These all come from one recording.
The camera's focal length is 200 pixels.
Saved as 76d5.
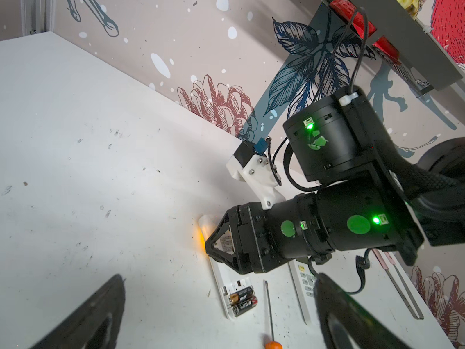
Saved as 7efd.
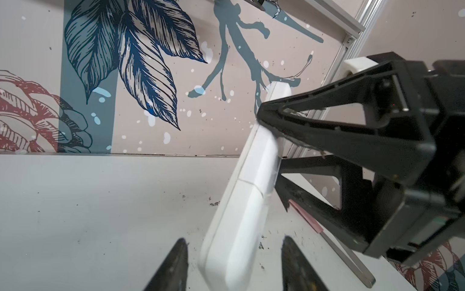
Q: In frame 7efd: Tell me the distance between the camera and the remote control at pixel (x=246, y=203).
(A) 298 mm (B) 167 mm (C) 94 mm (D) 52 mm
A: (C) 94 mm
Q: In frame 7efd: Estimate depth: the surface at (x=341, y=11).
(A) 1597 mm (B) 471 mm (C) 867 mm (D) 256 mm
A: (B) 471 mm
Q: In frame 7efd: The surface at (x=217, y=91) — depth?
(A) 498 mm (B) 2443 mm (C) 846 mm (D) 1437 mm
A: (A) 498 mm
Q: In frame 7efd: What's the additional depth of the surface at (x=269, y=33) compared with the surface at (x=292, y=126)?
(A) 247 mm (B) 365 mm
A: (B) 365 mm
